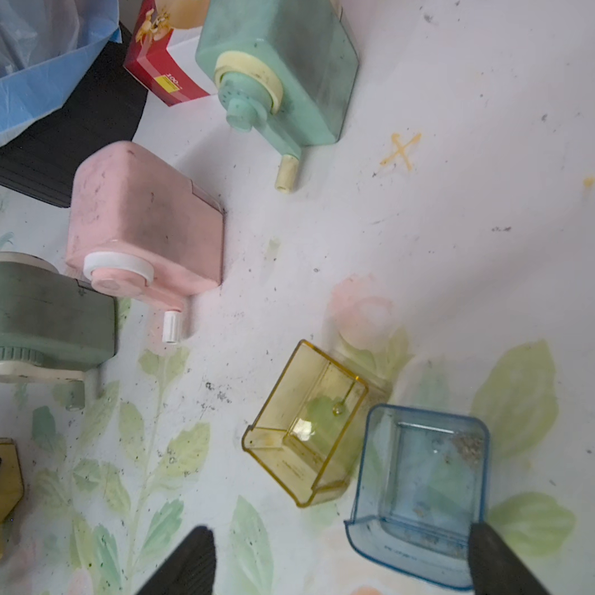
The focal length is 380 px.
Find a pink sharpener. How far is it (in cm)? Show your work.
Location: (145, 220)
Edges: (100, 291), (185, 176)
Size in pixels = √((185 - 100)² + (291 - 176)²) = 143 px
True size ≈ 8.2 cm
Distance = focal length · true size / size in pixels = 380 · 8.2 / 143 = 21.8 cm
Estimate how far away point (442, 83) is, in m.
0.208
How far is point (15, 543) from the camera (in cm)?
31.2
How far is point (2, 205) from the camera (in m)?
0.459
